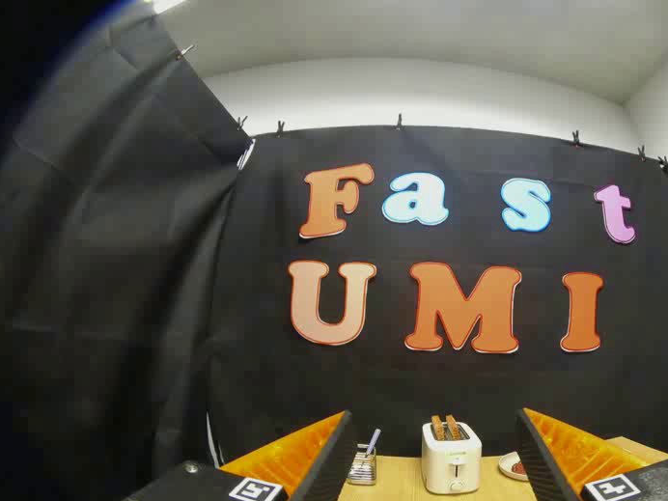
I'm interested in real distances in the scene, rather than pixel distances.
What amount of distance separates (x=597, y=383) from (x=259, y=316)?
1087 millimetres

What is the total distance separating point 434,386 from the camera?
0.754 metres

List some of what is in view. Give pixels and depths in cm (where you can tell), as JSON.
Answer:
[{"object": "small wire holder", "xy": [363, 465]}, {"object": "white toaster", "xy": [451, 457], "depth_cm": 45.0}, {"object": "small plate", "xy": [514, 467], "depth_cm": 45.3}]

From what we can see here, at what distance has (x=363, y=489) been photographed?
1.543 ft

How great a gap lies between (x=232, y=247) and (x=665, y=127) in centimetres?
283.5

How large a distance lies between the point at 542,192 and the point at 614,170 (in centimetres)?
45.5

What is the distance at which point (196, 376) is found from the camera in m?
0.857

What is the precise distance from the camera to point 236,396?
2.875ft

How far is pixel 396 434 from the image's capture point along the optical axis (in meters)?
0.730

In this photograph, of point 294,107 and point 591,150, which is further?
point 294,107

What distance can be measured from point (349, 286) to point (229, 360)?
0.477m

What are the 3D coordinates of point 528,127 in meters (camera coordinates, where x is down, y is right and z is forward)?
(-0.940, 1.128, 1.581)

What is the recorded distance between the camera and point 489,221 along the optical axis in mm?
908

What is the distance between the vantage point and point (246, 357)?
92.4 cm

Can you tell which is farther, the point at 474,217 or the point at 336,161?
the point at 336,161

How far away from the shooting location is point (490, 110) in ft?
5.466

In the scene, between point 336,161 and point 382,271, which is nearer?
point 382,271

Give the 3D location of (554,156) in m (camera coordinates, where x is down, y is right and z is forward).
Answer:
(-0.462, 0.823, 0.979)
